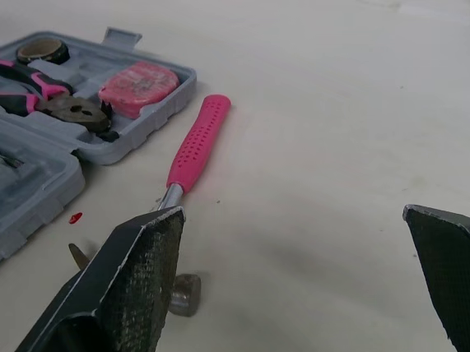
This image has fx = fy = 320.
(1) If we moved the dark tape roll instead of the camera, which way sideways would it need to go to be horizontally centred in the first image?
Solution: Right.
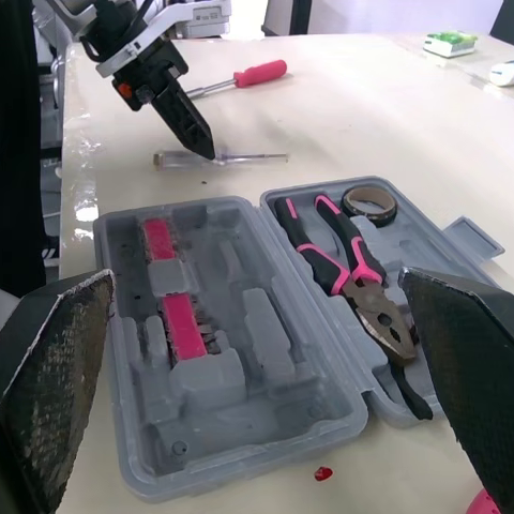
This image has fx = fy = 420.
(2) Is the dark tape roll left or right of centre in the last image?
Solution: Right.
